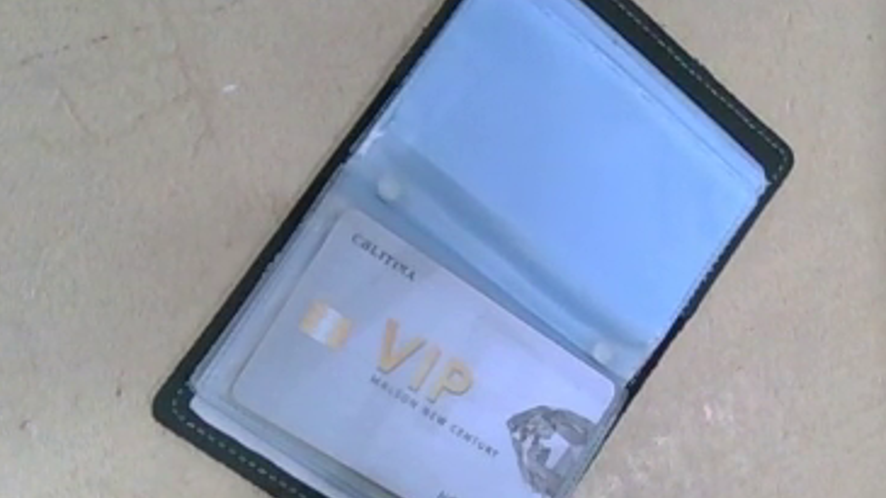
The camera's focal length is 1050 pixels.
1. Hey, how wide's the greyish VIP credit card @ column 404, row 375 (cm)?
Probably around 5.4cm.
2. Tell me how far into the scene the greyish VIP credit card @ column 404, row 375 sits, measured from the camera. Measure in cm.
That's 26.1cm.
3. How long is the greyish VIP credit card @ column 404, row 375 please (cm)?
Roughly 8.7cm at its longest.
